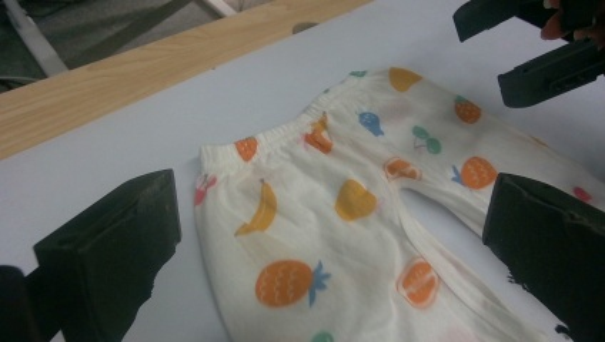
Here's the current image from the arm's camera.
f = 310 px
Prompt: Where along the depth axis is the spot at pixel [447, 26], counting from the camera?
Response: ~39.5 centimetres.

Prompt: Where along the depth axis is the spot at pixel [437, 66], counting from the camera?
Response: ~33.9 centimetres.

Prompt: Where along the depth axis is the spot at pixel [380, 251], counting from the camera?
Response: ~19.2 centimetres.

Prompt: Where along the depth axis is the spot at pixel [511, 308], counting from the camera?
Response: ~18.5 centimetres.

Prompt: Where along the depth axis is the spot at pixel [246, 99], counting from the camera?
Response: ~26.8 centimetres.

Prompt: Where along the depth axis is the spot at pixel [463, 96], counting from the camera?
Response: ~31.1 centimetres.

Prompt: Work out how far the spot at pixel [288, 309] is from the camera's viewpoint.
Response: ~17.2 centimetres.

